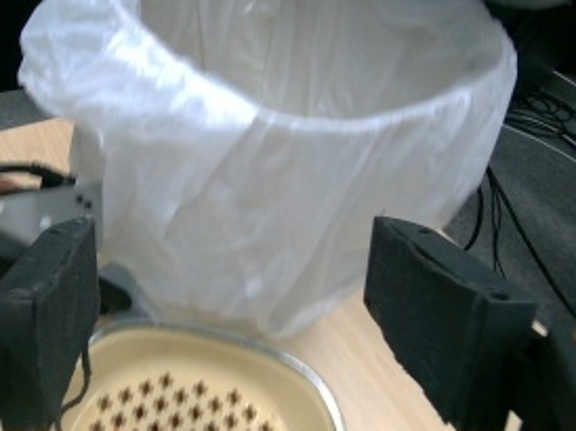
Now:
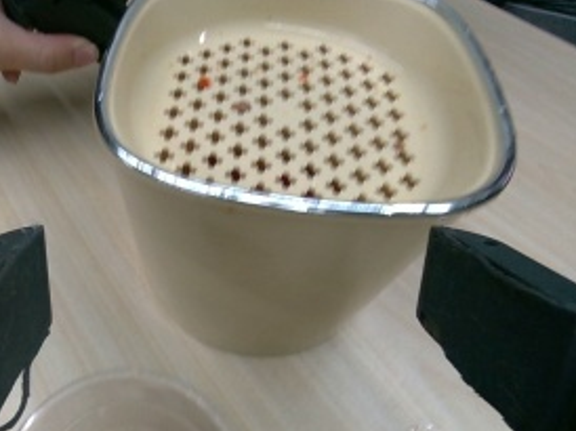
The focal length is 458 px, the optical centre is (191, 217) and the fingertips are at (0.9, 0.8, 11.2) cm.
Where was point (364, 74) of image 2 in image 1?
out of view
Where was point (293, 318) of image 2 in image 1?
out of view
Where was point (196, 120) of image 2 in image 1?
out of view
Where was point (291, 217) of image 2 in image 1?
out of view
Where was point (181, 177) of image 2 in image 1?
out of view
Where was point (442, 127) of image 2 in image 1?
out of view
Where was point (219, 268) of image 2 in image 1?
out of view
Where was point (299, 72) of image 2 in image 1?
out of view
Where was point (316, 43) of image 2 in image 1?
[228, 387]
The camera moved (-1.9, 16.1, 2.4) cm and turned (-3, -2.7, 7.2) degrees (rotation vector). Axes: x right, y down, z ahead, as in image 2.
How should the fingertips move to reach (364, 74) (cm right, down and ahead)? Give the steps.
In image 1: out of view, so can't triangulate
Depth: about 21.0 cm
Right of the camera = (x - centre x) * depth / focal length = (364 - 191) * 21.0 / 458 = 7.9 cm
Down from the camera = (y - centre y) * depth / focal length = (74 - 217) * 21.0 / 458 = -6.6 cm
Offset = (right, down, depth) - fingertips = (7.9, -6.6, 21.0) - (0.9, 0.8, 11.2) = (7.0, -7.4, 9.8) cm
Between the fingers? no
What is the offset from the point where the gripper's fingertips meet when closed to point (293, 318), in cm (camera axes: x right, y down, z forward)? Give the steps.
In image 1: out of view, so can't triangulate
Depth: about 19.3 cm
Right of the camera = (x - centre x) * depth / focal length = (293 - 191) * 19.3 / 458 = 4.3 cm
Down from the camera = (y - centre y) * depth / focal length = (318 - 217) * 19.3 / 458 = 4.3 cm
Offset = (right, down, depth) - fingertips = (4.3, 4.3, 19.3) - (0.9, 0.8, 11.2) = (3.4, 3.5, 8.1) cm
Between the fingers? no
